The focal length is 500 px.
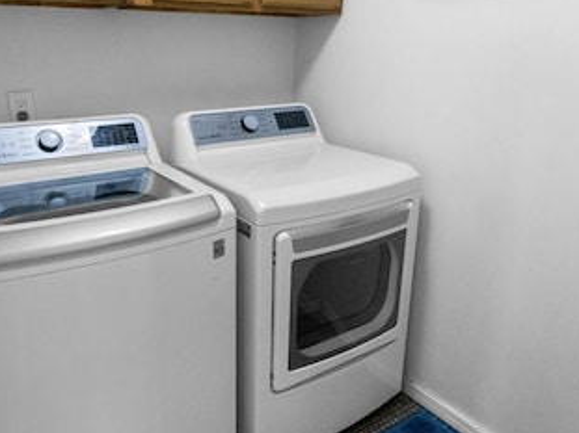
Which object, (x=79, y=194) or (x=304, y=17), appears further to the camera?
(x=304, y=17)

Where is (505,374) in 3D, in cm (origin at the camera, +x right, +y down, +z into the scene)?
(74, 54, 181)

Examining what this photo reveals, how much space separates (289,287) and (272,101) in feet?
3.74

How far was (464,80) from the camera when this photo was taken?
1.69 metres

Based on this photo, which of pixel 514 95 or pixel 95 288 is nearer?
pixel 95 288

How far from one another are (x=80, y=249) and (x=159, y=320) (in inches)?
11.9

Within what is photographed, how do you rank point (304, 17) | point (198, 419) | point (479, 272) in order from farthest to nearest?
point (304, 17) → point (479, 272) → point (198, 419)

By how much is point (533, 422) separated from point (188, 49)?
6.13 ft

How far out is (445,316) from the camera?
1956 millimetres

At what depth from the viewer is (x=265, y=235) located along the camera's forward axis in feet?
4.70

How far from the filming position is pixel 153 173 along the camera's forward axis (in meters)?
1.64

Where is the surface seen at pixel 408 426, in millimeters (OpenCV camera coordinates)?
(446, 796, 1987)

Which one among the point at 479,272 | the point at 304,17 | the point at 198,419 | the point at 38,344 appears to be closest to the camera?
the point at 38,344

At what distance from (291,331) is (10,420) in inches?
31.4

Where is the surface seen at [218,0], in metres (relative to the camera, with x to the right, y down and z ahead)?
(-0.25, -0.74, 1.68)

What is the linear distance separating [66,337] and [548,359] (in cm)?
146

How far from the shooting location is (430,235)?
1940 mm

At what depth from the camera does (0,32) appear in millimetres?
1629

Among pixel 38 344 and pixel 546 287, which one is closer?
pixel 38 344

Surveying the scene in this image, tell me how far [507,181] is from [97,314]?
130cm

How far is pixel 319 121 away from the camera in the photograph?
228 cm

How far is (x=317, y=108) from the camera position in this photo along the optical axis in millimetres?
2267

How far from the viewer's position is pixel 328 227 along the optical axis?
1525 mm
